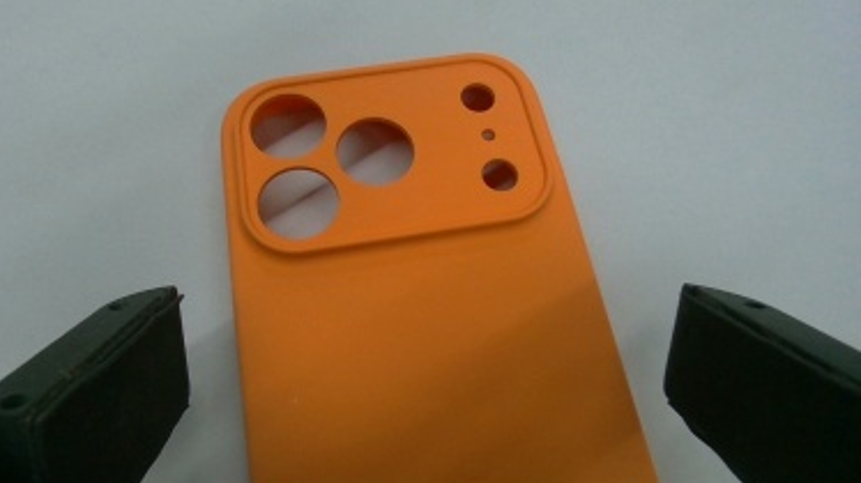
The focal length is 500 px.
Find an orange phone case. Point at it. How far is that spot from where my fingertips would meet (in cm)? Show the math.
Where the fingertips would meet: at (416, 307), depth ~ 11.4 cm
Orange phone case: at (438, 332), depth ~ 10.0 cm
Ahead = object depth - fingertip depth = 10.0 - 11.4 = -1.4 cm
Right of the fingertips ~ 0.3 cm
Down from the fingertips ~ 0.4 cm
Straight-line distance = sqrt(ahead**2 + right**2 + down**2) = sqrt((-1.4)**2 + 0.3**2 + 0.4**2) = 1.5 cm
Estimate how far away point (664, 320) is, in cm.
11.3
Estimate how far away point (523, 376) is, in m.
0.10
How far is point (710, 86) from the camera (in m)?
0.13
